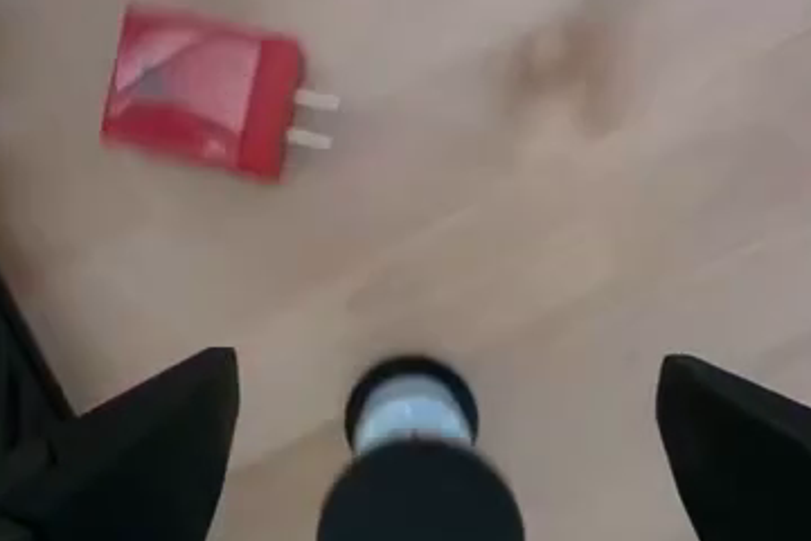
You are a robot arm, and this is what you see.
To grasp the red plug near (x=206, y=93), the gripper must open about 2 inches.
